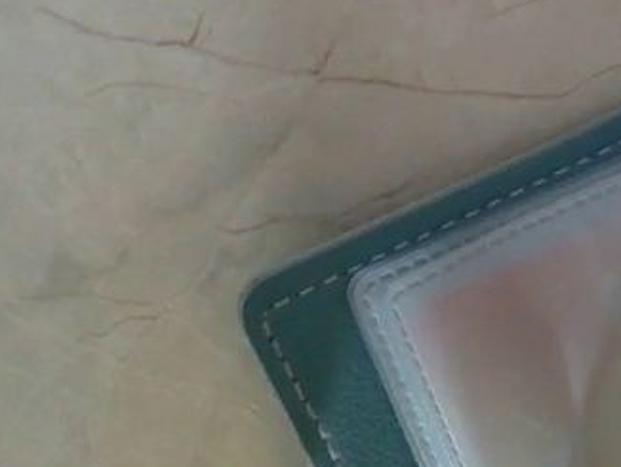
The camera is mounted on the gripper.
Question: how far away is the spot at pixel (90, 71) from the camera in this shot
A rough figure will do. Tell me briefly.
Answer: The range from the camera to the spot at pixel (90, 71) is 9 cm.

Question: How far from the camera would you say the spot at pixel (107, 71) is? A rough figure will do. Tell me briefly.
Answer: The spot at pixel (107, 71) lies at roughly 9 cm from the camera.

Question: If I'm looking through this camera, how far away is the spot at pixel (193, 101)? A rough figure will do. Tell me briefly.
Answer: In this image, the depth of the spot at pixel (193, 101) is roughly 9 cm.

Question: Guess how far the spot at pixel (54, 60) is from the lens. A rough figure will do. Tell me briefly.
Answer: The range from the camera to the spot at pixel (54, 60) is 9 cm.

